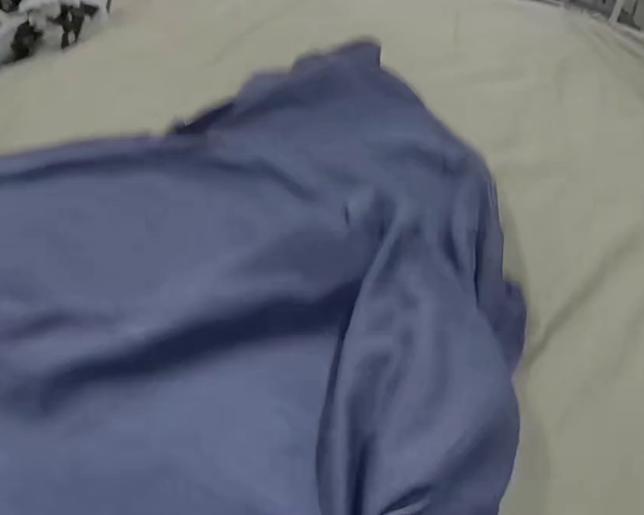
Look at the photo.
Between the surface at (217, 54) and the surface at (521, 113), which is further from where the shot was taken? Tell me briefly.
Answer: The surface at (217, 54) is further away.
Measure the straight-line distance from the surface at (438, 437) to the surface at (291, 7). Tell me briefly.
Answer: My estimate is 27.7 inches.
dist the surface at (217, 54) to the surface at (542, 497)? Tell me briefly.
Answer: Looks like 21.3 inches.
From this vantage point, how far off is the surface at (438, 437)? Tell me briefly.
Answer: 5.5 inches.
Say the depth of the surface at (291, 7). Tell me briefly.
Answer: Maybe 25.8 inches.
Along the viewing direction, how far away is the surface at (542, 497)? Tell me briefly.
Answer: I'd estimate 5.7 inches.
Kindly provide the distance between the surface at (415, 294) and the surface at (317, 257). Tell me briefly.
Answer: Roughly 2.2 inches.
